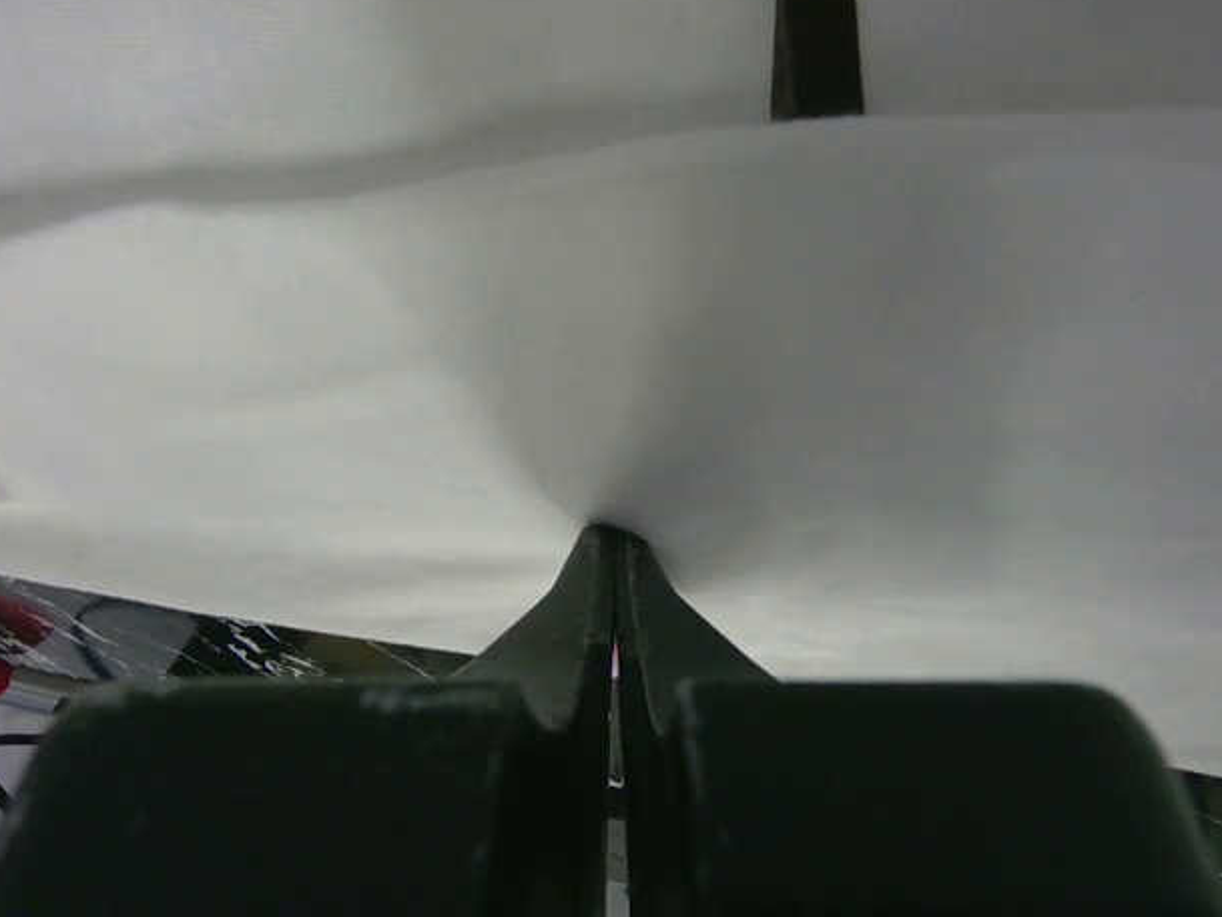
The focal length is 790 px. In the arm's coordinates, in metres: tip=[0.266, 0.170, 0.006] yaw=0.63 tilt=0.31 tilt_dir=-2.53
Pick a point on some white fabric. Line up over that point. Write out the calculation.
White fabric: pixel (907, 376)
Going straight down, the gripper lands at: (614, 546)
Error right in the image ≈ 0.040 m
Error up in the image ≈ 0.058 m
Image right, in the arm's axes = (cos(yaw), sin(yaw)) = (cos(0.63), sin(0.63)) = (0.808, 0.589)
Image up, in the arm's axes = (-sin(yaw), cos(yaw)) = (-0.589, 0.808)
Move = error right × image right + error up × image up = 0.040 × (0.808, 0.589) + 0.058 × (-0.589, 0.808) = (-0.002, 0.070) m
New position = tip + move = (0.266, 0.170) + (-0.002, 0.070) = (0.264, 0.240) m
Distance to move = √((-0.002)² + 0.070²) = 0.070 m
Lined up before the move (within 0.02 m)? 0.070 ≥ 0.02, so no
